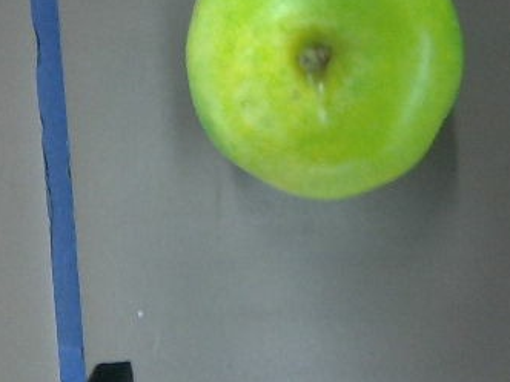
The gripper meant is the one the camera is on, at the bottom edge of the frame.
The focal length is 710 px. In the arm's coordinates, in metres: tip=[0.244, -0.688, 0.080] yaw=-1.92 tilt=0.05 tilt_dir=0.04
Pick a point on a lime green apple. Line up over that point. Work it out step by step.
Lime green apple: pixel (323, 48)
Spot straight below the gripper: (334, 271)
Offset right in the picture: about -0.003 m
Offset up in the picture: about 0.076 m
Picture right, in the arm's axes = (cos(yaw), sin(yaw)) = (cos(-1.92), sin(-1.92)) = (-0.342, -0.940)
Picture up, in the arm's axes = (-sin(yaw), cos(yaw)) = (0.940, -0.342)
Move = offset right * picture right + offset up * picture up = -0.003 * (-0.342, -0.940) + 0.076 * (0.940, -0.342) = (0.072, -0.023) m
New position = tip + move = (0.244, -0.688) + (0.072, -0.023) = (0.316, -0.711) m
Length of the move = sqrt(0.072^2 + (-0.023)^2) = 0.076 m
Lined up before the move (within 0.02 m)? 0.076 >= 0.02, so no
